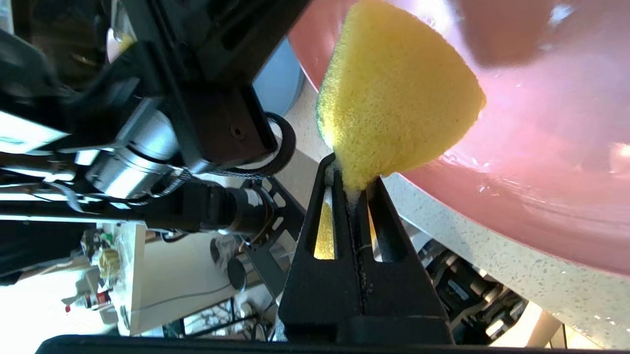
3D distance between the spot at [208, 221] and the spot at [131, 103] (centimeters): 36.9
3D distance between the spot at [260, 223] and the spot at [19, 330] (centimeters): 375.1
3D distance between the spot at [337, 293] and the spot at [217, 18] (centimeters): 13.2
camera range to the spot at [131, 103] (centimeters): 15.8
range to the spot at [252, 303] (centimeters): 241.1
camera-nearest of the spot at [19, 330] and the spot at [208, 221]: spot at [208, 221]
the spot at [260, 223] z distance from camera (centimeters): 59.0
